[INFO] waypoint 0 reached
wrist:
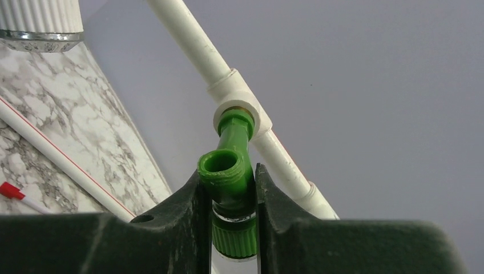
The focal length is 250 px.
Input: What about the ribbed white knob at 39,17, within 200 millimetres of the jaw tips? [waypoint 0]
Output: Yep.
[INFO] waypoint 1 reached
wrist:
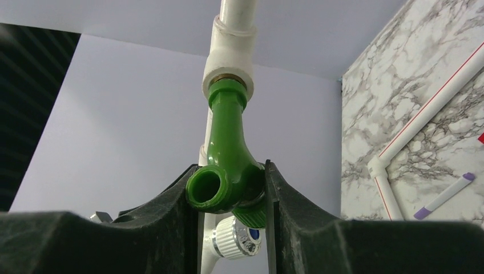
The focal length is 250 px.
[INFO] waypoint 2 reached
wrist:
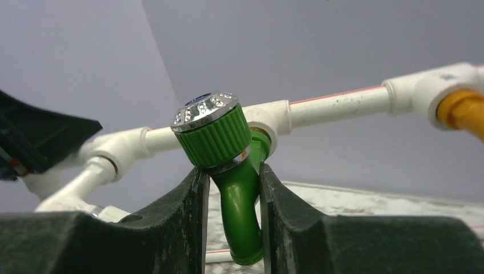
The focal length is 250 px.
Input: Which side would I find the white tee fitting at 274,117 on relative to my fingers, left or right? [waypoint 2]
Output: Right.
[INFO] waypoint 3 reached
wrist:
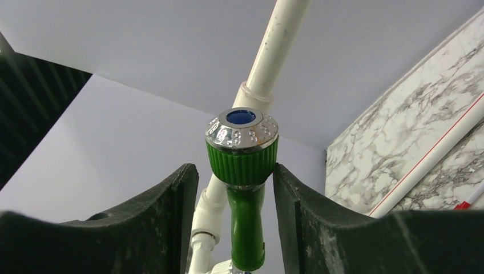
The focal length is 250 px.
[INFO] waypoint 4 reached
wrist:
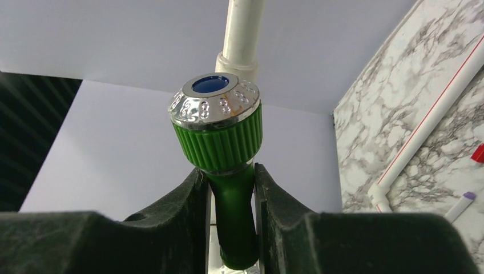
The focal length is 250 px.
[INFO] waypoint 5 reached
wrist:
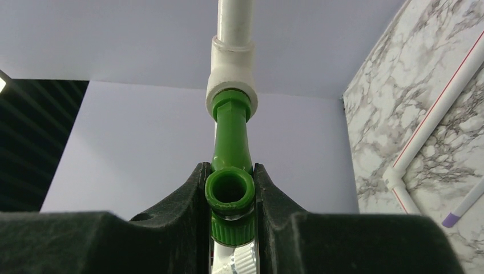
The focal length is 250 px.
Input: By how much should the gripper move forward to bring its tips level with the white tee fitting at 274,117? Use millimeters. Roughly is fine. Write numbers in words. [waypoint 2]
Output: Seventy-five millimetres.
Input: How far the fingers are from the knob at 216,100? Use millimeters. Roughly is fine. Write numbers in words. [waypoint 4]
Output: Sixty-five millimetres.
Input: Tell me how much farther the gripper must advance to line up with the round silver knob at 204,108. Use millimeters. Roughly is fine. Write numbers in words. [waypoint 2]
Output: Seven millimetres.
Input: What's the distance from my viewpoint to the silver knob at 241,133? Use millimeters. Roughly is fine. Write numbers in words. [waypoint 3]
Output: One hundred seventeen millimetres.
